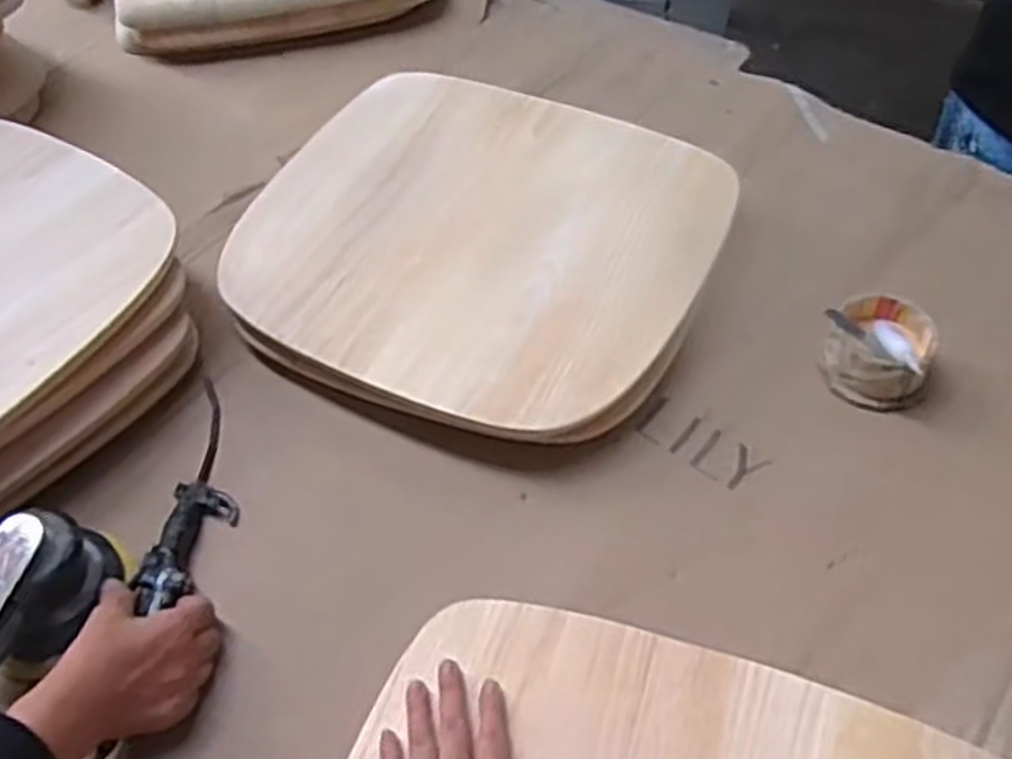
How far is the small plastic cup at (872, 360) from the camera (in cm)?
84.0
